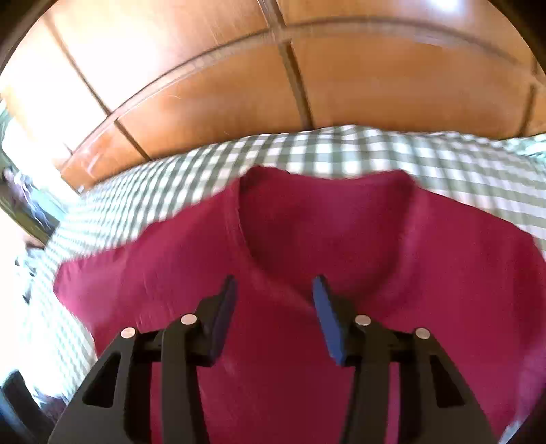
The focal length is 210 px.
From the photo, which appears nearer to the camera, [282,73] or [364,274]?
[364,274]

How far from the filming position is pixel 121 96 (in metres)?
0.299

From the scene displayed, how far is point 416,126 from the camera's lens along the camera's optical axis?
0.233 metres

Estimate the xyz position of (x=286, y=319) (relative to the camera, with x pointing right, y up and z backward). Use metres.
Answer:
(0.014, -0.060, -0.127)

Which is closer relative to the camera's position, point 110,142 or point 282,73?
point 282,73

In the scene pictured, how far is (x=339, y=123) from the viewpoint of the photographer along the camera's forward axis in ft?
0.928

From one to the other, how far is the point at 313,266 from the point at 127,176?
39.0 cm

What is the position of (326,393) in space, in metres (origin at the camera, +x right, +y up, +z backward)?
(0.038, -0.102, -0.094)

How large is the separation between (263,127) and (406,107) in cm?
23.8

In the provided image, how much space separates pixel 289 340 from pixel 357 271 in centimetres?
6.4

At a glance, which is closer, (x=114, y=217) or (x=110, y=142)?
(x=114, y=217)

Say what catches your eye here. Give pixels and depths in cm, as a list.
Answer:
- neckline [324,212]: 15.3 cm
- wooden headboard [238,85]: 27.2 cm
- checked bedcover [341,150]: 19.2 cm

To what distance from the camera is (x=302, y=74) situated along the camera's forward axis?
0.769 feet

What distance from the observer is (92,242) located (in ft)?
0.956

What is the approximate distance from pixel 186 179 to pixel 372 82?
0.291 metres

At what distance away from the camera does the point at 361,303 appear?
12.1cm

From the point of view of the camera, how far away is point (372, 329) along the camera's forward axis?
0.065 m

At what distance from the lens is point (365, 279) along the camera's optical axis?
12.6 cm
